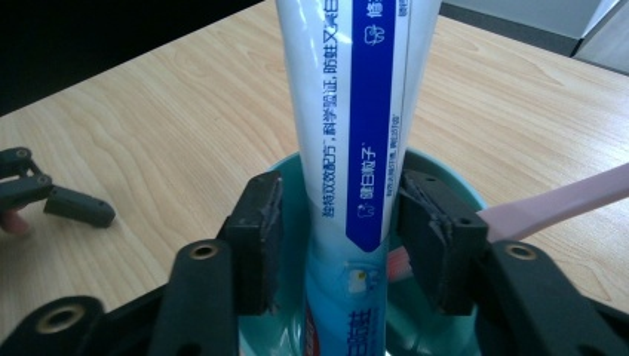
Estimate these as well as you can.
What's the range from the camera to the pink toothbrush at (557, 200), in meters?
0.074 m
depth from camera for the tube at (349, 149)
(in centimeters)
7.3 cm
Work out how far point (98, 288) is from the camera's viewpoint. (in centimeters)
20.6 cm
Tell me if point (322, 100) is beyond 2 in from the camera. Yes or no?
yes
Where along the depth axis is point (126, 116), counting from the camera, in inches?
12.5 in
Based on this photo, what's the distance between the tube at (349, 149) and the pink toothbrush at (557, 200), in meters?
0.050 m
